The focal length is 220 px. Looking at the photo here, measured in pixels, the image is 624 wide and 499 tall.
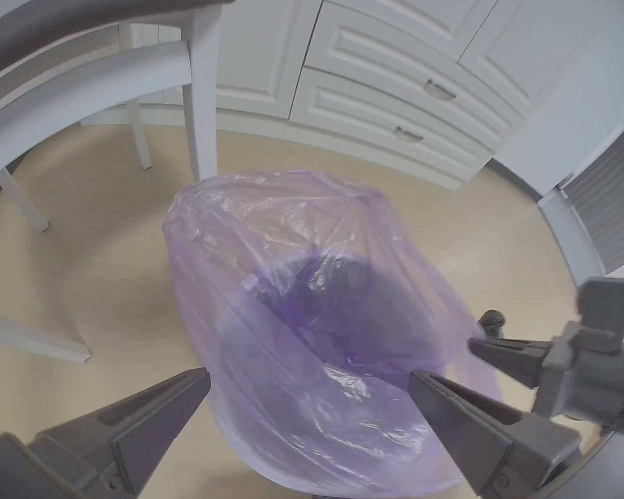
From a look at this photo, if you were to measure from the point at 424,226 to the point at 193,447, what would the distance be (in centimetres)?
83.8

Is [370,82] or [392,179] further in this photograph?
[392,179]

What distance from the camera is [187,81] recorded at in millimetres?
146

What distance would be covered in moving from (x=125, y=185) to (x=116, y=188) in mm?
26

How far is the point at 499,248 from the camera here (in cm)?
82.0

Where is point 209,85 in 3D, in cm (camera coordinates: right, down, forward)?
(-9.1, -15.1, 16.2)

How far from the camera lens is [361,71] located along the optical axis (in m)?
0.51

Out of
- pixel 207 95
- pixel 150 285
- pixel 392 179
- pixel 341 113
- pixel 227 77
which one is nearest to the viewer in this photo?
pixel 207 95

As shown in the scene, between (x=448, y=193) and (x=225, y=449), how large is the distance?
1.15m

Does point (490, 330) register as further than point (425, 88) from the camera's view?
No

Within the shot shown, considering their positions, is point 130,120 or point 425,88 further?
point 425,88

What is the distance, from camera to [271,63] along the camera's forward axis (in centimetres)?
48.8

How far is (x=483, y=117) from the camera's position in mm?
574

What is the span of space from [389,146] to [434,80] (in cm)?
27.0

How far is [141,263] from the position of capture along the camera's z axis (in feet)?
1.25

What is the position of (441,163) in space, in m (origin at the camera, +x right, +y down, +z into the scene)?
(0.512, -0.347, 0.770)

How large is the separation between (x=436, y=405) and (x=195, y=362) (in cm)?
39.4

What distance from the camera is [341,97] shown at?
57.8cm

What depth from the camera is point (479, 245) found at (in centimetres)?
76.3

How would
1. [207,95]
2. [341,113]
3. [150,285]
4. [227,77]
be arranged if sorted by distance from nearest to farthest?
[207,95]
[150,285]
[227,77]
[341,113]

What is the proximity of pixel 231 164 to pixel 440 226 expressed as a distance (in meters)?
0.72

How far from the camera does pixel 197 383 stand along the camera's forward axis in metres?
0.08

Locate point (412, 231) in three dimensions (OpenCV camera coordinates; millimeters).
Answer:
(317, -60, 663)
